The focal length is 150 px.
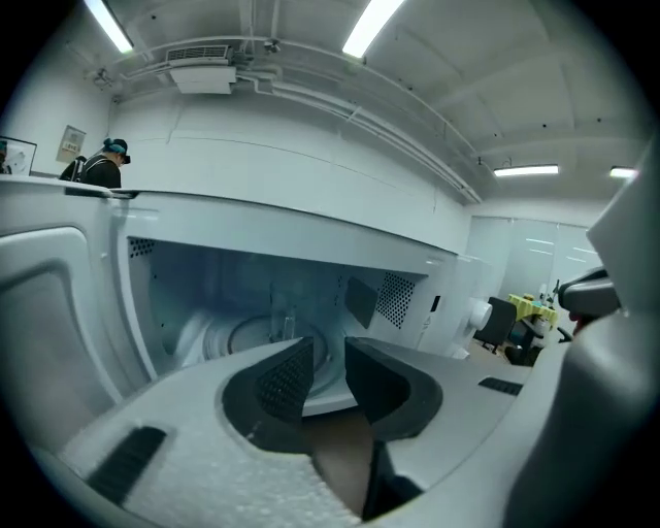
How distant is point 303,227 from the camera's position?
0.336 feet

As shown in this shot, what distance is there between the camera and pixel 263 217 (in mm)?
94

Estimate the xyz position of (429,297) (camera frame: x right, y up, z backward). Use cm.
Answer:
(11.8, -4.2, -16.4)

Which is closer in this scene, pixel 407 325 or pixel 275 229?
pixel 275 229

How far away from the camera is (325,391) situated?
17.2 centimetres

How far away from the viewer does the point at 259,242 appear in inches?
3.80

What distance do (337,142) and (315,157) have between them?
492 mm

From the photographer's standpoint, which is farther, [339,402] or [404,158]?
[404,158]

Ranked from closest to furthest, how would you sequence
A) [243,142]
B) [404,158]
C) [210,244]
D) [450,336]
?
[210,244] < [450,336] < [243,142] < [404,158]

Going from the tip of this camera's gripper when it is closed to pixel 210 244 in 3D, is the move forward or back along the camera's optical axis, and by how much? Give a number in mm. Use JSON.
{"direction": "back", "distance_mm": 22}

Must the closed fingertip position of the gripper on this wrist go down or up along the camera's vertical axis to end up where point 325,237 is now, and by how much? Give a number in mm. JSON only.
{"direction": "up", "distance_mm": 71}

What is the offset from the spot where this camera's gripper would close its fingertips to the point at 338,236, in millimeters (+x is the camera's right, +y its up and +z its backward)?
(-2, 72, -1)

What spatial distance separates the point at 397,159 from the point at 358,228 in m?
3.371

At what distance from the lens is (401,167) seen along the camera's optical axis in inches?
102.15

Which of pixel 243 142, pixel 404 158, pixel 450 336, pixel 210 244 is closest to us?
pixel 210 244

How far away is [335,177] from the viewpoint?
2266 mm

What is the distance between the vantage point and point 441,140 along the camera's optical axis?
7.293 ft

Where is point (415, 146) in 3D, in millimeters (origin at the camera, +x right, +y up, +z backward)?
(1408, 1915, -2035)

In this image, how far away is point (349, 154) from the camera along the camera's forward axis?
88.84 inches

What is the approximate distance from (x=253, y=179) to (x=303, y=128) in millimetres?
1144

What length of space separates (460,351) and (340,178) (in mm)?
2575

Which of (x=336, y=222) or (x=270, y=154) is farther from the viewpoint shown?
(x=270, y=154)

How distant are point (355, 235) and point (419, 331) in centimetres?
15.7

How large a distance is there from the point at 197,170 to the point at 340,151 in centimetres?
219.9

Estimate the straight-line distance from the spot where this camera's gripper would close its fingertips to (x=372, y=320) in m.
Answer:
0.160

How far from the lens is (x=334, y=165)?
222.2 cm

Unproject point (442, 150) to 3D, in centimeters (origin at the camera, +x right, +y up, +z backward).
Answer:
(235.1, 234.5, -239.1)
